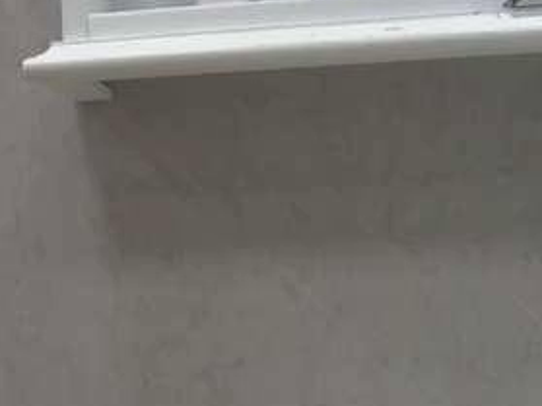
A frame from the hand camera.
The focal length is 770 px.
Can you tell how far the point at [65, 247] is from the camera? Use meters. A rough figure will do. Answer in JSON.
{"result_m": 0.60}
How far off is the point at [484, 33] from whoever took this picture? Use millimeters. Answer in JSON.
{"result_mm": 478}
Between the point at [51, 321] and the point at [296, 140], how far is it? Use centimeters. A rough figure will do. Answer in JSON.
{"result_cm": 24}
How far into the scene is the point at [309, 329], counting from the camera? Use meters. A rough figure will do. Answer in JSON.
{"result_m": 0.60}
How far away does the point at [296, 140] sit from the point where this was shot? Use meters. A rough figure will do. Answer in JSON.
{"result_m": 0.60}
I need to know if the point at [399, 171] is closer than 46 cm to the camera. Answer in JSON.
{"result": false}
